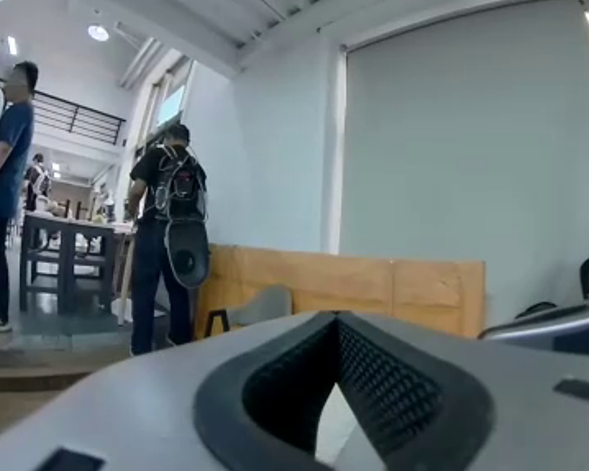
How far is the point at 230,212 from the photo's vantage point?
2.03m

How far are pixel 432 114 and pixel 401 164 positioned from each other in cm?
36.5

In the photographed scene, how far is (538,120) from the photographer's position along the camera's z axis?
0.80 meters

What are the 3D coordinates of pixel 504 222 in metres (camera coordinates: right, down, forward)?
(1.017, -0.022, 0.959)

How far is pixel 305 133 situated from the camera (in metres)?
1.56

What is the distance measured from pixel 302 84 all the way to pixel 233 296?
165.8cm

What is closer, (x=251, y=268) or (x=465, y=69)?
(x=465, y=69)

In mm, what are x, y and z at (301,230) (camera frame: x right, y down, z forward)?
(40, -29, 1548)

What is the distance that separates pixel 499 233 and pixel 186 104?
369.4 centimetres

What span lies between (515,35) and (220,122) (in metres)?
2.56

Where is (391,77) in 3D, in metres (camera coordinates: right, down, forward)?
(0.631, -1.038, 1.336)

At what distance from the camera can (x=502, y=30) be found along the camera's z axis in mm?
833

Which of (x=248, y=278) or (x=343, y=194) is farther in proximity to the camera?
(x=248, y=278)

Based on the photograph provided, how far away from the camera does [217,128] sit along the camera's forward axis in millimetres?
2339

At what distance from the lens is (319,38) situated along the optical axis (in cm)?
154.4

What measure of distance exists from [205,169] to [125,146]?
5.16m

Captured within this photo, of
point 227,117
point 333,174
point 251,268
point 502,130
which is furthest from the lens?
point 227,117

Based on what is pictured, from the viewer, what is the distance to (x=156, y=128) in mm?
4433

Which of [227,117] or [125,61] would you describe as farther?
[125,61]

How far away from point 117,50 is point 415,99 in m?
7.02

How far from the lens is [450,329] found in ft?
3.08

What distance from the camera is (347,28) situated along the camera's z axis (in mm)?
1398

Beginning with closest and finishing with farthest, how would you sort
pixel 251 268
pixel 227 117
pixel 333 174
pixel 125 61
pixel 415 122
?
pixel 415 122 → pixel 333 174 → pixel 251 268 → pixel 227 117 → pixel 125 61
